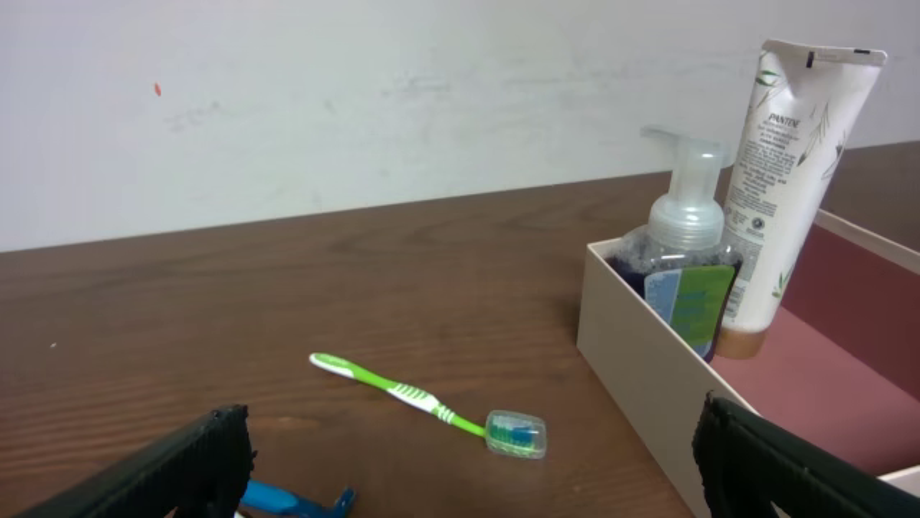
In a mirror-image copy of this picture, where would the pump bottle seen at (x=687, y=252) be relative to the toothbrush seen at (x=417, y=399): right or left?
left
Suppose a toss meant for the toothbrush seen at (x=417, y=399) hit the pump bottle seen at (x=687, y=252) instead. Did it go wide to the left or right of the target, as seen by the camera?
right
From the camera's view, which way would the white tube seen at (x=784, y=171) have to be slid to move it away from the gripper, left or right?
right
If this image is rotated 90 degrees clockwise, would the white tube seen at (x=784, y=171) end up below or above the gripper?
below
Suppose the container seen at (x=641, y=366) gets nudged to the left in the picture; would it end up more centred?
yes
